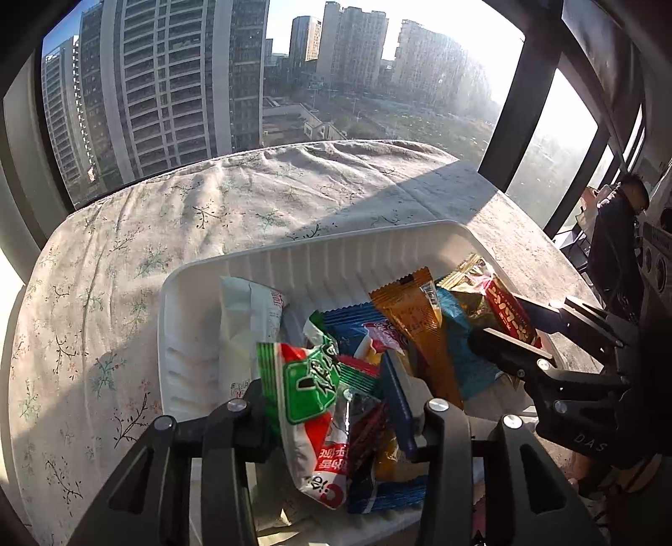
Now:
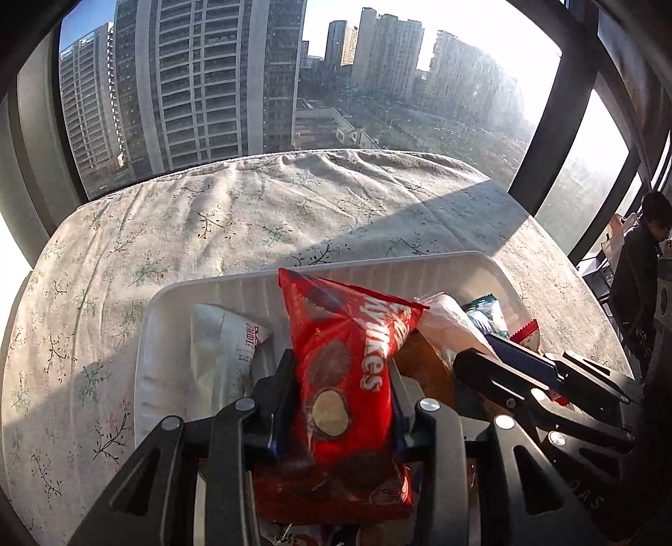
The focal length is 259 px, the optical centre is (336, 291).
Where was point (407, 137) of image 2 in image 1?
[375, 127]
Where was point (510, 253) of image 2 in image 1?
[481, 223]
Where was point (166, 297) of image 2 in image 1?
[178, 278]
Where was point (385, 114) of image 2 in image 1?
[352, 106]
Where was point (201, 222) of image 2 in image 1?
[197, 214]
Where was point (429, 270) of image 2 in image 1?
[409, 238]
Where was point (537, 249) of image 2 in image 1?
[508, 219]
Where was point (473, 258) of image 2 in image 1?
[447, 226]
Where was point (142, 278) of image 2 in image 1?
[146, 269]
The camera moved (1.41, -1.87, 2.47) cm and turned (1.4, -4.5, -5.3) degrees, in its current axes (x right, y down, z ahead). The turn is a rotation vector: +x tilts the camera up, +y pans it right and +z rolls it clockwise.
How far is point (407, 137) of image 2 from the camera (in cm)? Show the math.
In image 1: (375, 127)
Lens distortion: too large to triangulate
Estimated depth ≈ 45.1 cm
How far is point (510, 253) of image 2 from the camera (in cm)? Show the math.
In image 1: (481, 223)
Lens distortion: too large to triangulate
Estimated depth ≈ 26.5 cm
